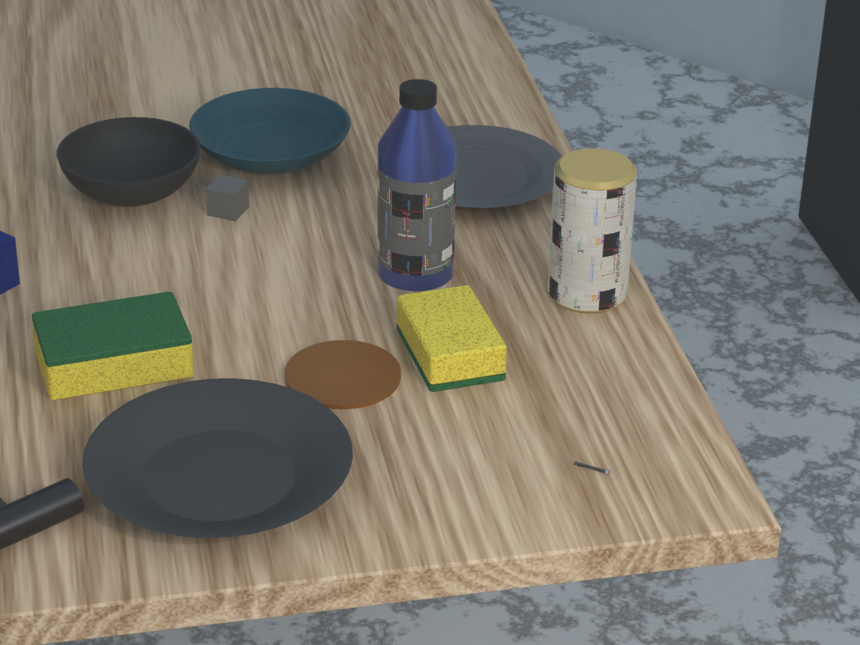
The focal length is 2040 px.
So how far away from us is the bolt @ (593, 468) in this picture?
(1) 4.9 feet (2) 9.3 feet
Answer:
(1) 4.9 feet
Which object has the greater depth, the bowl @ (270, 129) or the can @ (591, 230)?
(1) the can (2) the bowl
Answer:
(2) the bowl
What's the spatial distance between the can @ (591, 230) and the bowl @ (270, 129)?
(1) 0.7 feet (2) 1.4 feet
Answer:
(2) 1.4 feet
